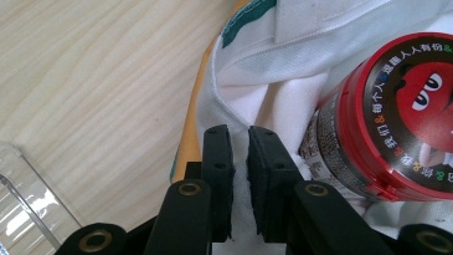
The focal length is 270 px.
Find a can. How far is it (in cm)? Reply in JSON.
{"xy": [391, 146], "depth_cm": 9.4}
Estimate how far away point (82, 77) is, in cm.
17.7
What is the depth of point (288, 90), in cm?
13.4
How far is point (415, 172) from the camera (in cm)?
9.3
